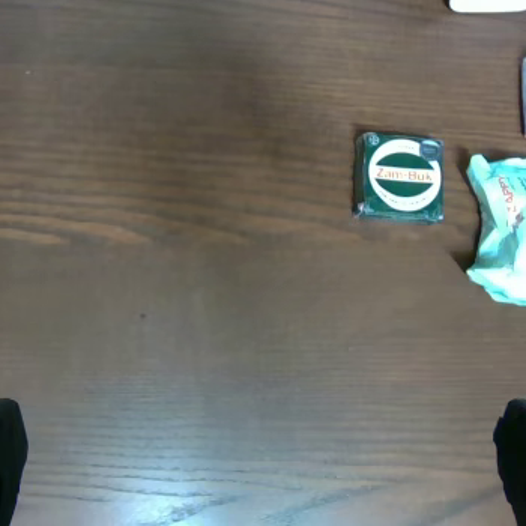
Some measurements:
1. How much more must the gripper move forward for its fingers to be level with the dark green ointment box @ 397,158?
29.5cm
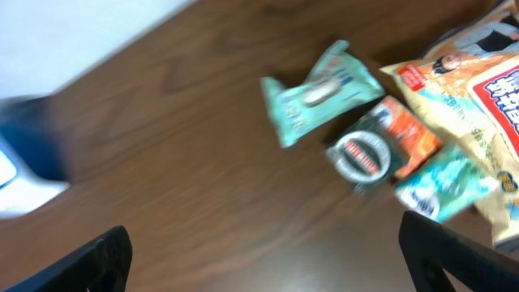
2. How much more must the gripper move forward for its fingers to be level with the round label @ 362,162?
17.6cm
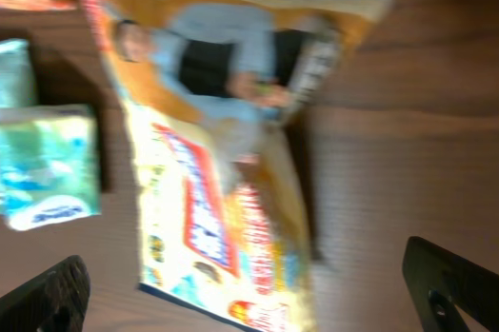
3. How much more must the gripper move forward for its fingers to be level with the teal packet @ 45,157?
9.2cm
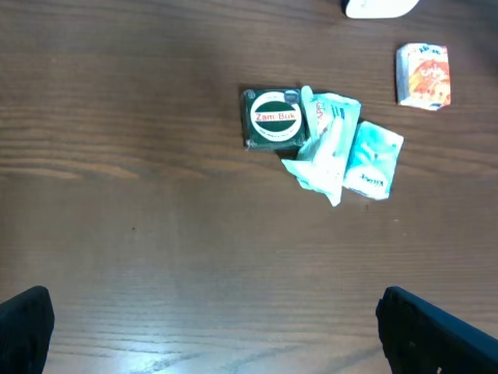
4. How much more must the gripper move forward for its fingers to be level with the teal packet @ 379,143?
27.8cm
